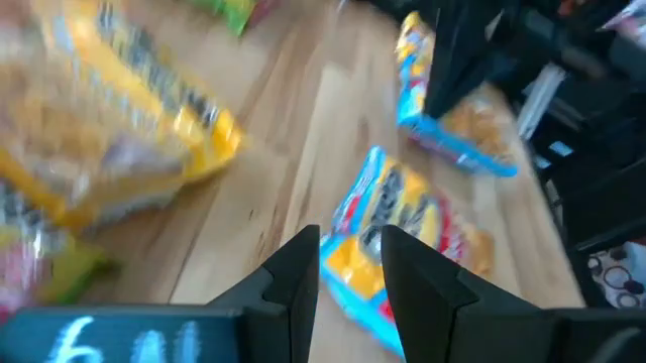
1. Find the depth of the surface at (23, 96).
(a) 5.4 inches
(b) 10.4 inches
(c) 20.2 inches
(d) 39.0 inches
(a) 5.4 inches
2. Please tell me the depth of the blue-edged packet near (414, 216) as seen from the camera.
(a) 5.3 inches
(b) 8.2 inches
(b) 8.2 inches
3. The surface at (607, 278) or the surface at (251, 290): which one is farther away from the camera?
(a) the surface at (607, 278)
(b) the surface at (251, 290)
(a) the surface at (607, 278)
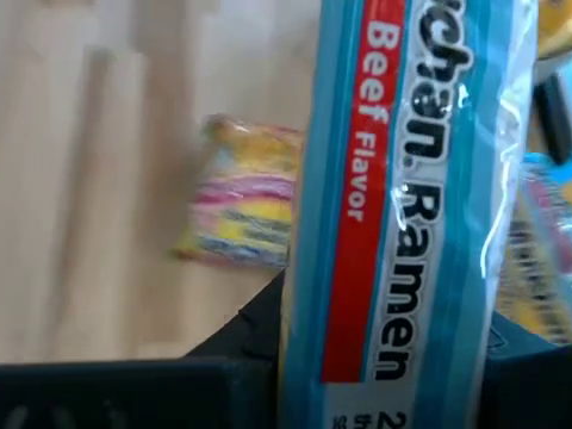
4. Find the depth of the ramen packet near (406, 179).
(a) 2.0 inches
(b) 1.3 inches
(a) 2.0 inches
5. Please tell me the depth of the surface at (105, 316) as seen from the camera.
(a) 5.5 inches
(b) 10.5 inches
(b) 10.5 inches
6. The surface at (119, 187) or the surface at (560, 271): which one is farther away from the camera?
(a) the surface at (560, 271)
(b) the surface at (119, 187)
(b) the surface at (119, 187)
